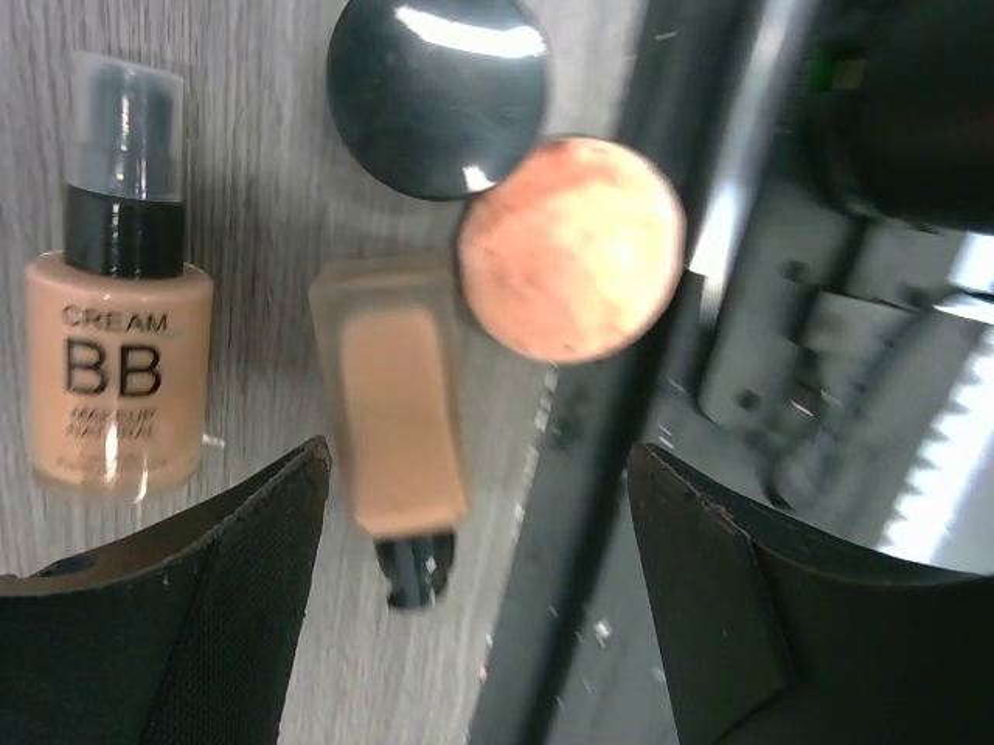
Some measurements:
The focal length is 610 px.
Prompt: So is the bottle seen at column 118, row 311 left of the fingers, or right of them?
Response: Left

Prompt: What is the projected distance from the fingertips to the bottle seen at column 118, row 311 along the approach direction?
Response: 0.009 m

